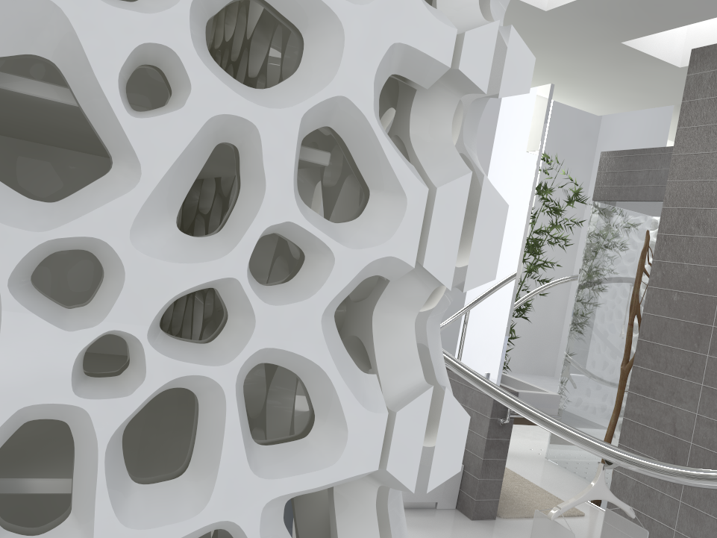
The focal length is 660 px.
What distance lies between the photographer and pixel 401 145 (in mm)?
1003

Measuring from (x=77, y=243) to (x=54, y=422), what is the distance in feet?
1.53

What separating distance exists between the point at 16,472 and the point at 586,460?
553 centimetres

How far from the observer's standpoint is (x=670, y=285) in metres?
3.19

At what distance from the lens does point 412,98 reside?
959 millimetres

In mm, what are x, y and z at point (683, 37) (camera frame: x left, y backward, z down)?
(-3104, -6304, -2212)

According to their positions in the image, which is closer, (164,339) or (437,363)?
(164,339)

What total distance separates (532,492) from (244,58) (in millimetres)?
4170

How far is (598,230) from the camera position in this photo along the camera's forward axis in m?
5.89

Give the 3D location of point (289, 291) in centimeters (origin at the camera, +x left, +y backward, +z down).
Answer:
(8, -82, 3)

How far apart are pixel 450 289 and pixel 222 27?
1.78 metres

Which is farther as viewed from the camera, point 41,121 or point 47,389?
point 41,121

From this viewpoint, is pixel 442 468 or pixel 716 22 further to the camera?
pixel 716 22

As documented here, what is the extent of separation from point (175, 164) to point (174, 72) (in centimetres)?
10

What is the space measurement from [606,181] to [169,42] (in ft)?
18.9

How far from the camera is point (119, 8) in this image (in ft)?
2.22

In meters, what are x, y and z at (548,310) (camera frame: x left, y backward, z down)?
(-3.63, -12.62, 0.80)

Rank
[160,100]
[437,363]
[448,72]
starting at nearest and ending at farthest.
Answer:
[448,72]
[437,363]
[160,100]

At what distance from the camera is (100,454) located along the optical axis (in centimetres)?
71

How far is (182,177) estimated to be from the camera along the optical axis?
75 centimetres

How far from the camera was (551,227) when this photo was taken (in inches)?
335

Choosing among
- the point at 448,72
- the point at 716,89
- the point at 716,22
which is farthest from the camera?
the point at 716,22

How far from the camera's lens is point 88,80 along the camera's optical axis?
27.0 inches
